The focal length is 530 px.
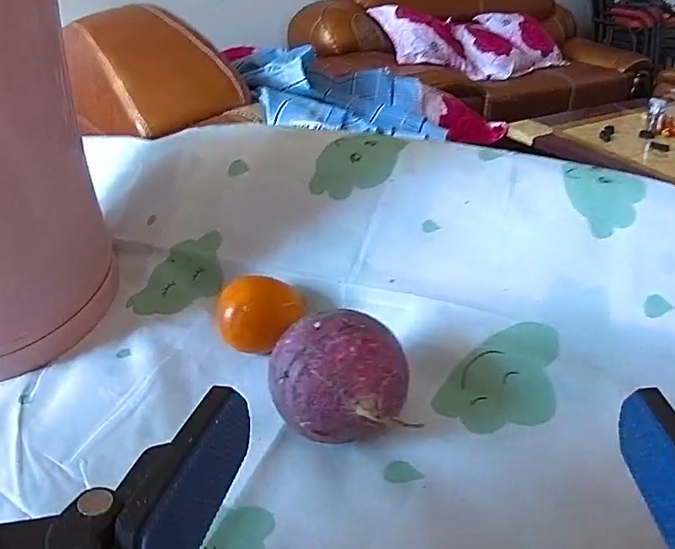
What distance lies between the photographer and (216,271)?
0.919ft

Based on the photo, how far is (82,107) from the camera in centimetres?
124.1

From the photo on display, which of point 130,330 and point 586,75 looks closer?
point 130,330

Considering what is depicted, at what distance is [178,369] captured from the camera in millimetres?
233

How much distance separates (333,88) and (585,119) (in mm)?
894

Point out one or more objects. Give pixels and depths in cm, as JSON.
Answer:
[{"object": "purple passion fruit", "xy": [338, 375], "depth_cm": 17.8}]

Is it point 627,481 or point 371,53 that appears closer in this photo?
point 627,481

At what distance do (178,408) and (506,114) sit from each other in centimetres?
219.4

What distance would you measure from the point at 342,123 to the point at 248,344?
873 mm

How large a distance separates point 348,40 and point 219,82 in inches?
52.32

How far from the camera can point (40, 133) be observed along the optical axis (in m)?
0.215

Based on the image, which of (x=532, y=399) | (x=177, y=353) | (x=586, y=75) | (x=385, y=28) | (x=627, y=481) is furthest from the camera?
(x=586, y=75)

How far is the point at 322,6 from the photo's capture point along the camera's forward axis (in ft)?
7.756

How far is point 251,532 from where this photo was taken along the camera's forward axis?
16.6 cm

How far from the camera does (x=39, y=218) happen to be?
224 millimetres

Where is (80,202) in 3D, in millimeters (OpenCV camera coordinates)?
(-136, -35, 252)

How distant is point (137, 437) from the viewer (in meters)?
0.199

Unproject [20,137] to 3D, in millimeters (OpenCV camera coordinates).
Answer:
(-148, -59, 205)
